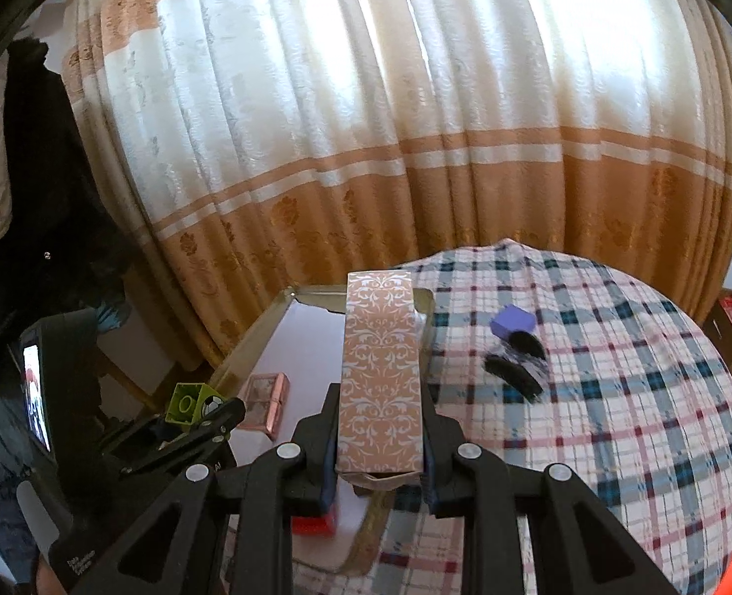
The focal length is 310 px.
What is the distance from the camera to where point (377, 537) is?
16.3cm

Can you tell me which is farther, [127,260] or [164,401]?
[164,401]

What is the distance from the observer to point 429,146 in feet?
1.77

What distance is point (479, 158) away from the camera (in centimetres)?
50.8

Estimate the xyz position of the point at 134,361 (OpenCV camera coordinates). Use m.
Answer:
(-1.068, 0.273, 1.084)

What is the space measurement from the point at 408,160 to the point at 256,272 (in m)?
0.53

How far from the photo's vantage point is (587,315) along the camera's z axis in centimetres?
29.6

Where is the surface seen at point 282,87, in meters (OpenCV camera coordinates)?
(-0.196, -0.487, 0.562)

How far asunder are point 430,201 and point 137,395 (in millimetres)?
993

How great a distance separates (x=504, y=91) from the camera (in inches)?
16.62

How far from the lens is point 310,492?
0.214ft

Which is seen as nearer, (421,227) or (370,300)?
(370,300)

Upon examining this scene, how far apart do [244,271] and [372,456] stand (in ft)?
2.79

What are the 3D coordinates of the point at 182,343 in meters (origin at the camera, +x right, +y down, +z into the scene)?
(-0.840, 0.200, 1.205)

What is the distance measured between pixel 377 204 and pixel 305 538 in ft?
2.11

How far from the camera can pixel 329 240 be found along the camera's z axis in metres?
0.81

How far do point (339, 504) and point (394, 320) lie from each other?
172mm

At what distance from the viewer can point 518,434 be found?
217mm

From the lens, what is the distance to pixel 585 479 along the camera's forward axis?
0.16 meters

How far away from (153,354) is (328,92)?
132.2 centimetres

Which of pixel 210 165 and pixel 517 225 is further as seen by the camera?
pixel 210 165

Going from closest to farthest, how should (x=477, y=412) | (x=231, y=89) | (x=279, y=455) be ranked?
(x=279, y=455) → (x=477, y=412) → (x=231, y=89)

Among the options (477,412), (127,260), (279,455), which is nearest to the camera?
(279,455)
